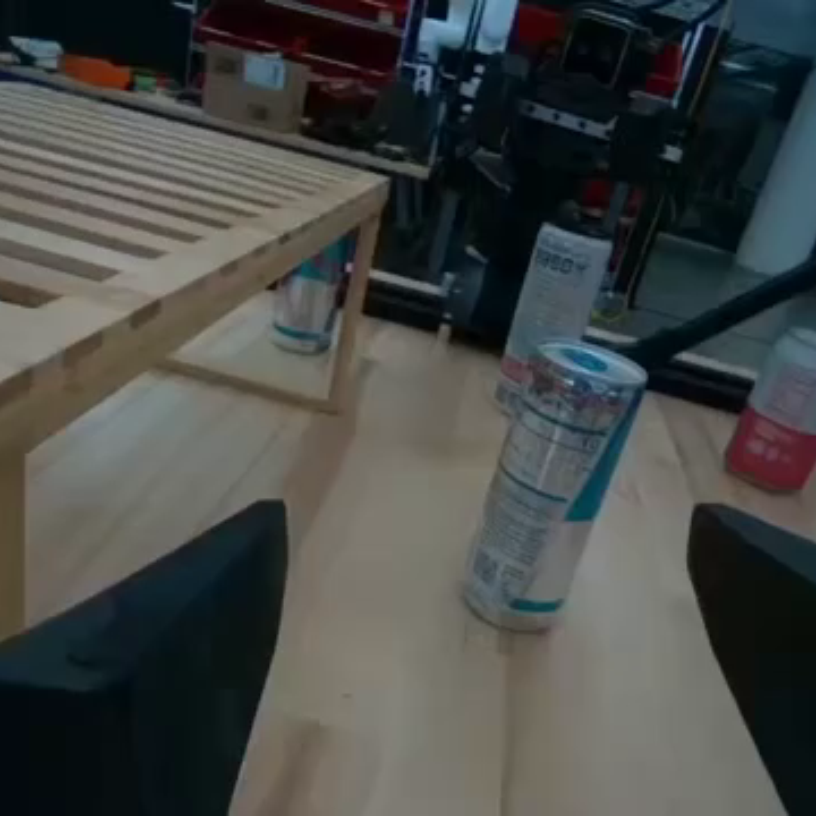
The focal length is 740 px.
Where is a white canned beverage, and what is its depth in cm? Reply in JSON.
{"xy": [556, 295], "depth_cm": 55.0}
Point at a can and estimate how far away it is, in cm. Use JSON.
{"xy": [581, 395], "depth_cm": 30.8}
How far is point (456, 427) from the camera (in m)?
0.55
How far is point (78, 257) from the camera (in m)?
0.19
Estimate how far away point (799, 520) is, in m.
0.55
